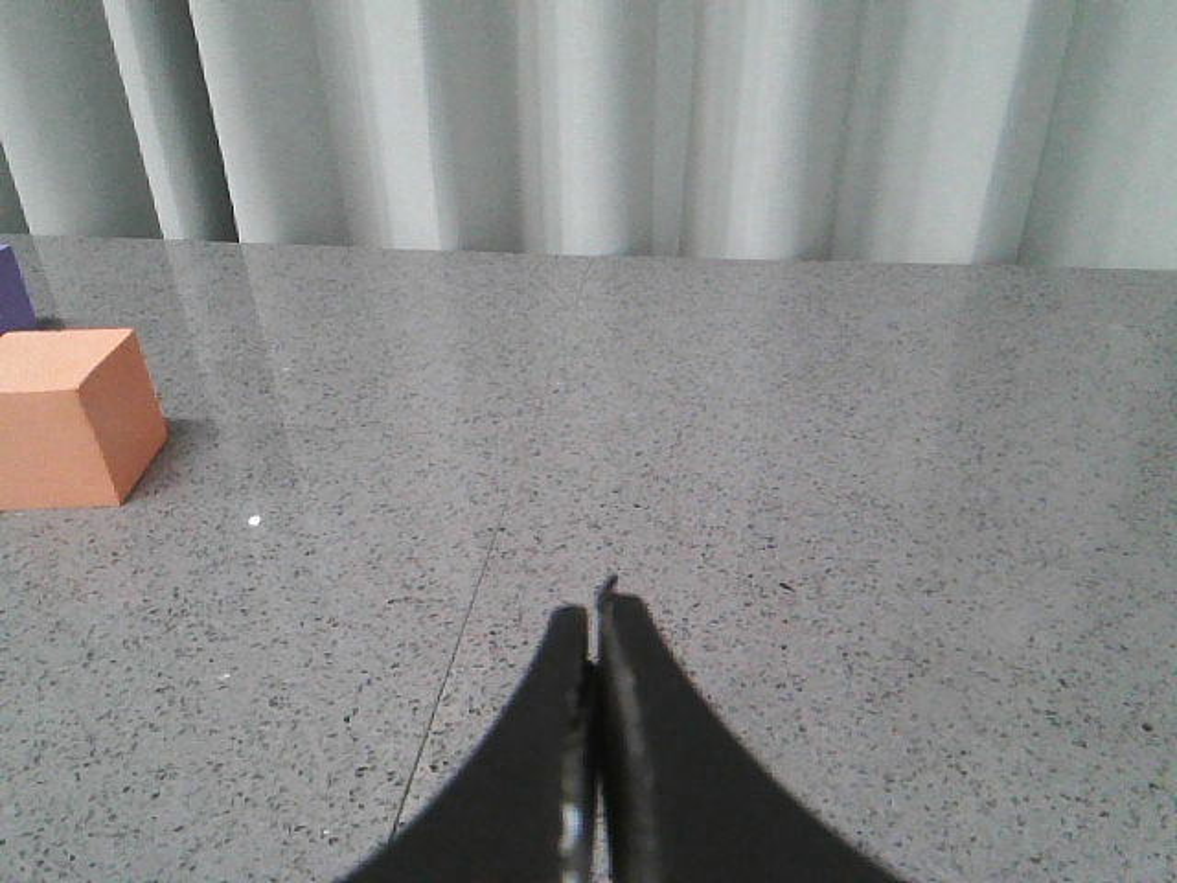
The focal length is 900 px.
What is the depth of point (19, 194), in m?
0.72
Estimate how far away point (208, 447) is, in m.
0.46
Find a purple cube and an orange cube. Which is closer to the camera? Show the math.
Purple cube: pixel (19, 317), depth ≈ 54.9 cm
Orange cube: pixel (83, 431), depth ≈ 39.2 cm
Compare the depths: 39.2 < 54.9
Closer: orange cube
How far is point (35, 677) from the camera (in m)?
0.33
